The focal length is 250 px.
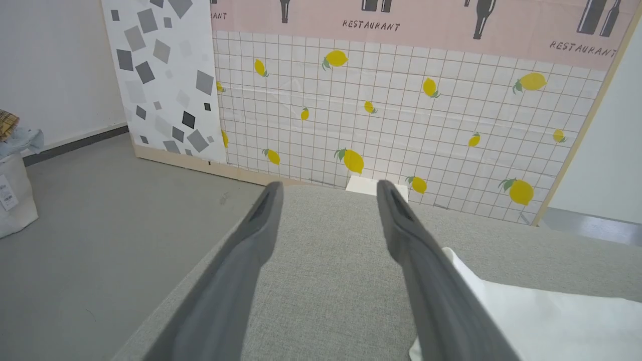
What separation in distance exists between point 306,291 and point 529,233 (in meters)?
0.359

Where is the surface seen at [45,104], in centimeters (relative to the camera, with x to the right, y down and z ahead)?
(-139.5, -34.0, 117.8)

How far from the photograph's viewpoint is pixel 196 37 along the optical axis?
0.916 meters

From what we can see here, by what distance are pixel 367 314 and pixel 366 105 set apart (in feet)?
2.400

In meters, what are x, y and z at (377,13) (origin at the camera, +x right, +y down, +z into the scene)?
(0.174, -0.478, 0.738)

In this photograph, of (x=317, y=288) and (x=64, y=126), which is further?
(x=64, y=126)

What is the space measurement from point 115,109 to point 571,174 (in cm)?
237.1

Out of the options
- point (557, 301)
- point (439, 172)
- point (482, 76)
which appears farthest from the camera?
point (439, 172)

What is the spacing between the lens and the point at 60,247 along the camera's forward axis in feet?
2.469

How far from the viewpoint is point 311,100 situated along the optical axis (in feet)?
2.980

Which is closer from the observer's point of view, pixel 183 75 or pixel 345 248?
pixel 345 248

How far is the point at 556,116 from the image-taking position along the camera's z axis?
2.354 ft

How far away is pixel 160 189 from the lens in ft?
3.544

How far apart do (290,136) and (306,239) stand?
70.0 cm

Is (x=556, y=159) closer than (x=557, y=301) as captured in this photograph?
No

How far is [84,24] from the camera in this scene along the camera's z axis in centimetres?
123.5

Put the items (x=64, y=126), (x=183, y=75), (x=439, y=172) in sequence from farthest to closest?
(x=64, y=126)
(x=183, y=75)
(x=439, y=172)

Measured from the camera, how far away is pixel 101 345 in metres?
0.520

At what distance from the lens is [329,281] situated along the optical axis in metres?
0.279

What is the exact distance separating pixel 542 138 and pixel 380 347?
0.879 meters

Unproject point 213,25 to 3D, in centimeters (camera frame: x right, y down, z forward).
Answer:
(-38.7, -53.2, 88.3)

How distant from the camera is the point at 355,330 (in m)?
0.230

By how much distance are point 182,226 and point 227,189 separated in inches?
10.49
